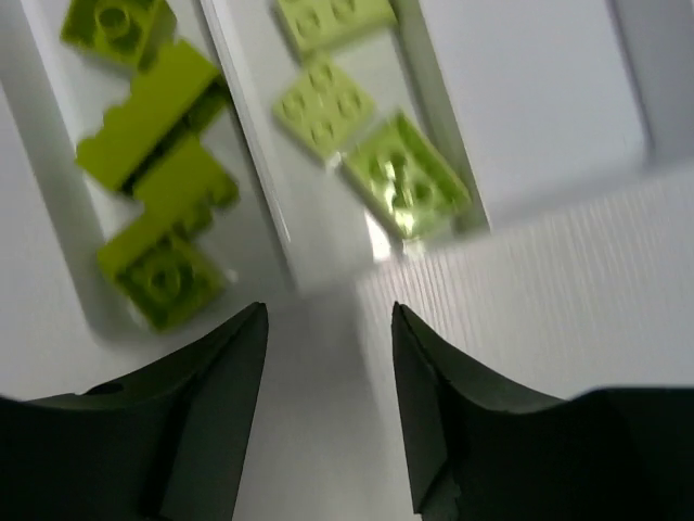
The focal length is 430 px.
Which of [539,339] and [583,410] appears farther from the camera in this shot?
[539,339]

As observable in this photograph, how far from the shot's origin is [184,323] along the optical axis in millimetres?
171

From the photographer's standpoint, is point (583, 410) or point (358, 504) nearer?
point (583, 410)

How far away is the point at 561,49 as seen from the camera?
0.652 feet

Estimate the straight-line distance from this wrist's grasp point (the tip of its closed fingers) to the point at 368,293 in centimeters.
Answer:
5.1

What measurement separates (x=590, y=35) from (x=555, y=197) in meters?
0.078

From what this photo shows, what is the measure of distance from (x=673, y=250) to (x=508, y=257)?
0.086 meters

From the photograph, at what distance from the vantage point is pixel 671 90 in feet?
0.624

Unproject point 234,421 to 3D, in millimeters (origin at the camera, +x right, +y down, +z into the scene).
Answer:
(-28, 38, 104)

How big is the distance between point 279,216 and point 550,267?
13.2 cm

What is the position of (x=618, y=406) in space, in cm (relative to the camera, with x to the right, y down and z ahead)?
(2.1, 1.1, 3.3)

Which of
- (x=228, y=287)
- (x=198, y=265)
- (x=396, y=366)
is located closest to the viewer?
(x=396, y=366)

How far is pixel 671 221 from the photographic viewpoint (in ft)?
0.679

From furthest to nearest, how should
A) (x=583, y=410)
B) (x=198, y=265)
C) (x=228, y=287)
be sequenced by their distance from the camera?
1. (x=228, y=287)
2. (x=198, y=265)
3. (x=583, y=410)

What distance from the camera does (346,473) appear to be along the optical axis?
7.95 inches

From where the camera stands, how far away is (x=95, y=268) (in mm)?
189

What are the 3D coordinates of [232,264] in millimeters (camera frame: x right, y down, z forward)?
(-52, -1, 192)

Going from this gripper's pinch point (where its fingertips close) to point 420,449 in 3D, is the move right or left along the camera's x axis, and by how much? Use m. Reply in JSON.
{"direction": "right", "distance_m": 0.022}

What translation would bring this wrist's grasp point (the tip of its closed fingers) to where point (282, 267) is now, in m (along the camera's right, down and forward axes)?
(-0.023, -0.016, 0.044)

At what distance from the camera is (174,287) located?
0.556ft

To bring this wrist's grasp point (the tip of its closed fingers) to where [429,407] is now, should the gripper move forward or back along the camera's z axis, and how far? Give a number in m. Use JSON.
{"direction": "back", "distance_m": 0.067}

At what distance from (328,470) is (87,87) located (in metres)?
0.205

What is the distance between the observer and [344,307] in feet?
0.649

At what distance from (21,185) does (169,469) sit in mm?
181

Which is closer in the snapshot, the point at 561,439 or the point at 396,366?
the point at 561,439

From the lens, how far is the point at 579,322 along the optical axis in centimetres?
20.7

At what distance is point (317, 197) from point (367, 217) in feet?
0.081
